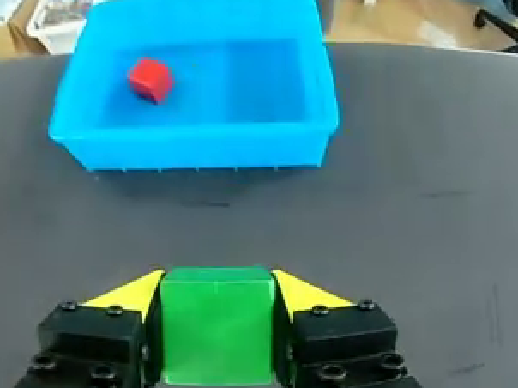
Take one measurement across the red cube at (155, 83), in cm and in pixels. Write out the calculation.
Real span ≈ 4.4 cm
Edges: (135, 63), (166, 95)
Span in pixels = √((166 - 135)² + (95 - 63)²) = 45 px
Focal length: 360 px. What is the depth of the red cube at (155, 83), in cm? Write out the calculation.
Distance = focal length · real span / span in pixels = 360 · 4.4 / 45 = 35.2 cm
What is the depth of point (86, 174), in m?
0.321
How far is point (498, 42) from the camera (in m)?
1.300
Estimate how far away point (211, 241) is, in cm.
28.4
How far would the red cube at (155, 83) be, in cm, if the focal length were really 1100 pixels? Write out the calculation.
Distance = focal length · real span / span in pixels = 1100 · 4.4 / 45 = 107.6 cm
